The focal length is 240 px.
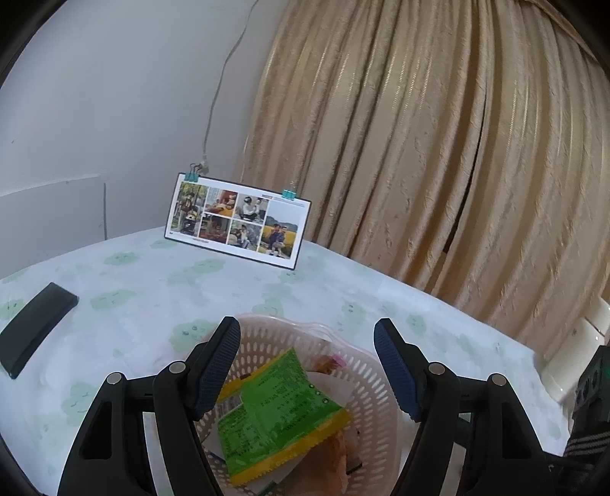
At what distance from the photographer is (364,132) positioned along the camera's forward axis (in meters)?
0.814

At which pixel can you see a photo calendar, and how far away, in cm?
(238, 221), 45.5 cm

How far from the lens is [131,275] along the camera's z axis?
0.298 meters

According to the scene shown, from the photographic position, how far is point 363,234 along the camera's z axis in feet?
2.968

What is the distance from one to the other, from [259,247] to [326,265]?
0.154 metres

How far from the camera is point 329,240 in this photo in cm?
100.2

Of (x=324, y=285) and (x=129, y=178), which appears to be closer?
(x=324, y=285)

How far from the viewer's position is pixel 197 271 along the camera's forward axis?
0.373m

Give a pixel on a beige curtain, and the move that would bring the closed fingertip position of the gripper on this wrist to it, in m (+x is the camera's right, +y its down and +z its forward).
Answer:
(439,153), offset (0.490, -0.424, 0.573)

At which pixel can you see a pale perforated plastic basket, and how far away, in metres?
(275, 336), 0.217 metres

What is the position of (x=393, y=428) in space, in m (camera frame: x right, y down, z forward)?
(0.066, 0.127, 0.133)

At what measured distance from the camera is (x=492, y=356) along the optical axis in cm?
34.8

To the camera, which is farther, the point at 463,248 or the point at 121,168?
the point at 463,248

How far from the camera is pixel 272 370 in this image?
161 mm

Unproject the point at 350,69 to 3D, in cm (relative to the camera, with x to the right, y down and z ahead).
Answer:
(18.8, -79.5, 73.7)

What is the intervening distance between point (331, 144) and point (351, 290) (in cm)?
66.4

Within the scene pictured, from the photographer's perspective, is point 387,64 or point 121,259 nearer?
point 121,259

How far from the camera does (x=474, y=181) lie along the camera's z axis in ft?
2.249

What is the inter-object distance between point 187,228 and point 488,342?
711 millimetres

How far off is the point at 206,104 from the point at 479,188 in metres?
1.182
